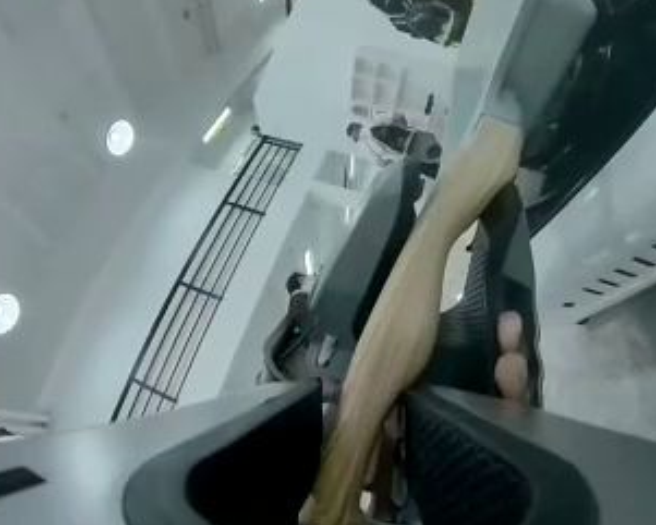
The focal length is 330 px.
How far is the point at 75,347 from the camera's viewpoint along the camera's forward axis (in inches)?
168.91

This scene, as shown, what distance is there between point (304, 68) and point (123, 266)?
4.063 meters

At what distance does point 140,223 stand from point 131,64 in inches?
105.53

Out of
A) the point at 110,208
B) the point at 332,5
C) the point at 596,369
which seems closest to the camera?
the point at 596,369

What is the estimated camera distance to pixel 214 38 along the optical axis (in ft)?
19.179

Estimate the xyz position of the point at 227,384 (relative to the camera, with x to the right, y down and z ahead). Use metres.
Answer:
(-1.293, 1.579, 4.137)

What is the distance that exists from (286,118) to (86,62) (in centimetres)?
327.0

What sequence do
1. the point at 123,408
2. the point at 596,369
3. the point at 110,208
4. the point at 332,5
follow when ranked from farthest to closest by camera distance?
the point at 110,208 → the point at 123,408 → the point at 332,5 → the point at 596,369

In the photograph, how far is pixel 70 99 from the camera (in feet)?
12.556

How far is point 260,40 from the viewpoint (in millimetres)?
7003

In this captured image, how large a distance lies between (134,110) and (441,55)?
4925 millimetres

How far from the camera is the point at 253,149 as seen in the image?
224.61 inches

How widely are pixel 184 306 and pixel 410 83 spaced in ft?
14.121

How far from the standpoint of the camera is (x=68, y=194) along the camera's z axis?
166.18 inches

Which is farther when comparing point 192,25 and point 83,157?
point 192,25

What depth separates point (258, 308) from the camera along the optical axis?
4.463 metres

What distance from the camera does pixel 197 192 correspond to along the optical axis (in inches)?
214.01

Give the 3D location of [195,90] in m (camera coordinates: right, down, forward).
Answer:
(-2.748, -3.386, 5.889)

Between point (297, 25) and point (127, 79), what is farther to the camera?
point (127, 79)

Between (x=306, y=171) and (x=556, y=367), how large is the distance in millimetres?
5284

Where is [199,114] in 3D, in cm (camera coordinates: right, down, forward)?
(-269.2, -296.7, 614.5)

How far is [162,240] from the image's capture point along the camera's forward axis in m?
5.028

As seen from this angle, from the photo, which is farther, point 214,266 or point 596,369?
point 214,266
